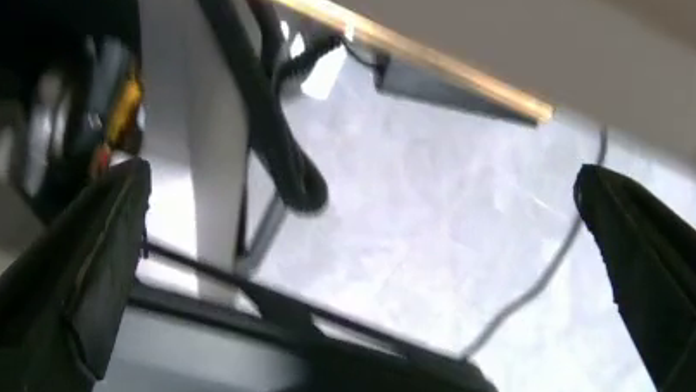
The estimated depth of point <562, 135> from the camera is 77.8 cm.
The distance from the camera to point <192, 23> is 39.2 cm.
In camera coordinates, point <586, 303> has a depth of 100.6 cm.
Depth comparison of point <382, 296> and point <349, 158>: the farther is point <382, 296>.
